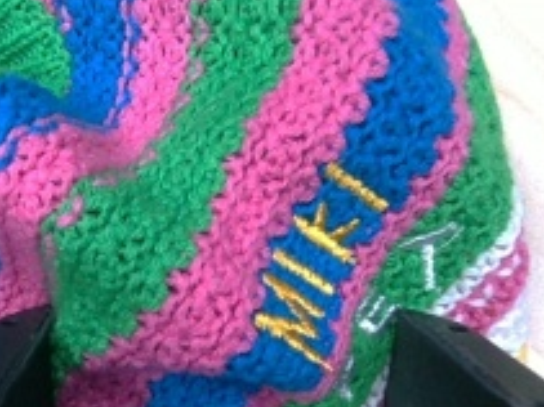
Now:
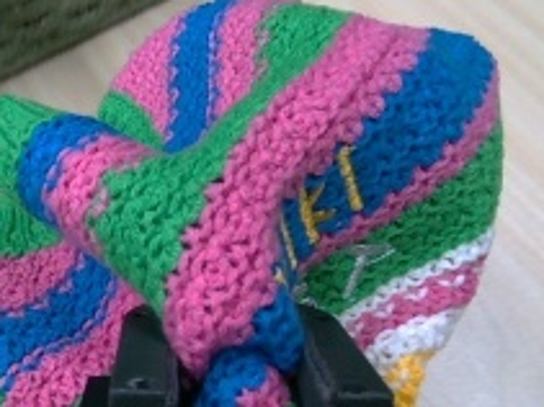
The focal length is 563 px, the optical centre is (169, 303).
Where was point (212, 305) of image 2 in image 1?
moved
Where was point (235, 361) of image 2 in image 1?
moved
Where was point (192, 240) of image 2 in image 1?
moved
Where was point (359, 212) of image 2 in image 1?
moved
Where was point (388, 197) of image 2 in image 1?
moved
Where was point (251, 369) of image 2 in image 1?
moved
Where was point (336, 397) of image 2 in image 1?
on the gripper
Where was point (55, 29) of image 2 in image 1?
out of view
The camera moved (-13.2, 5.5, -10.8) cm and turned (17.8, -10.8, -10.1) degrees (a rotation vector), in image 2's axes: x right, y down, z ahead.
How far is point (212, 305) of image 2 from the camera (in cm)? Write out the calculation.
Match in image 1: it moved, so can't triangulate
Depth ≈ 7.7 cm
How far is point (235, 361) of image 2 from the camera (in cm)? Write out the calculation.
Match in image 1: it moved, so can't triangulate
Depth ≈ 7.9 cm
